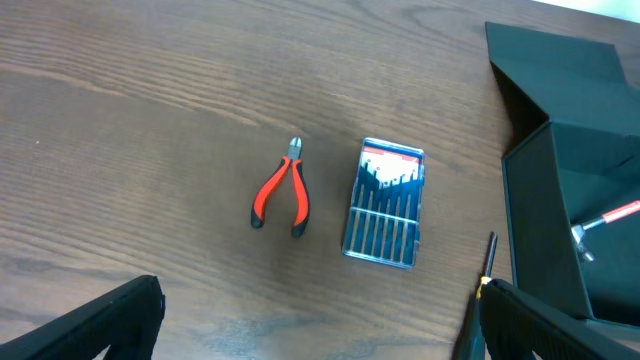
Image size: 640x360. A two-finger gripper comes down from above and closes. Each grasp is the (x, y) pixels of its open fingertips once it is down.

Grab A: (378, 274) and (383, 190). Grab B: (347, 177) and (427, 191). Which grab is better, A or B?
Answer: B

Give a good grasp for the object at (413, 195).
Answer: [[342, 190], [426, 209]]

